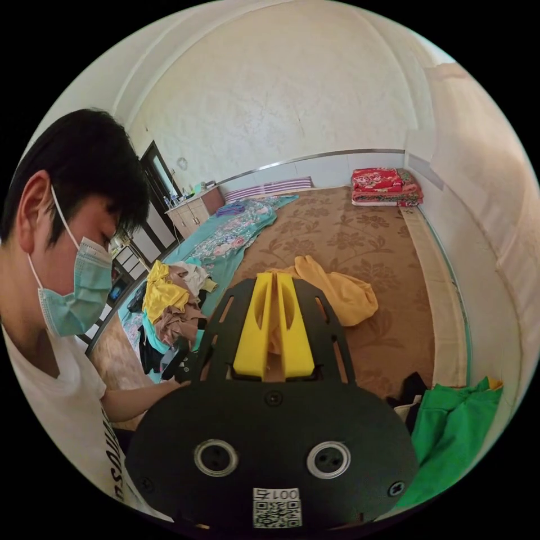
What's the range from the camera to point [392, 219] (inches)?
32.6 in.
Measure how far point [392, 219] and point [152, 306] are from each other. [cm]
150.6 cm.
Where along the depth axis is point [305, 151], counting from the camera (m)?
1.384 m.
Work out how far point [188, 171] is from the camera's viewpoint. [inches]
86.0 in.
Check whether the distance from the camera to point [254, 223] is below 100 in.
Yes.
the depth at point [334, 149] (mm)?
1245 mm.
